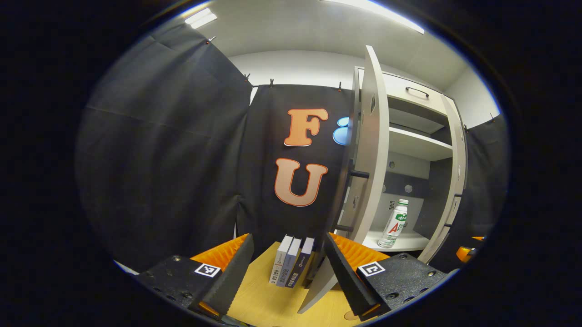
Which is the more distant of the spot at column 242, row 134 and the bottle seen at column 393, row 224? The spot at column 242, row 134.
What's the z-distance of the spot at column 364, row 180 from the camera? Around 0.221 m.
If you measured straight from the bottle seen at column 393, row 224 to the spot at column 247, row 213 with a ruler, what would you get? Around 0.876 m.
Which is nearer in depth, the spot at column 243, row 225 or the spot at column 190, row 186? The spot at column 190, row 186.
